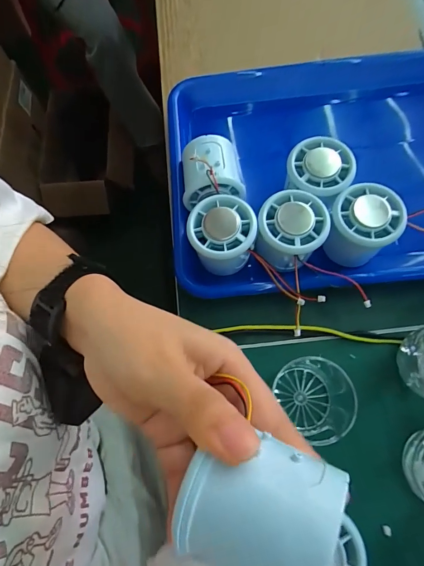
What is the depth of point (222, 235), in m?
0.270
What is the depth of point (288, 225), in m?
0.266
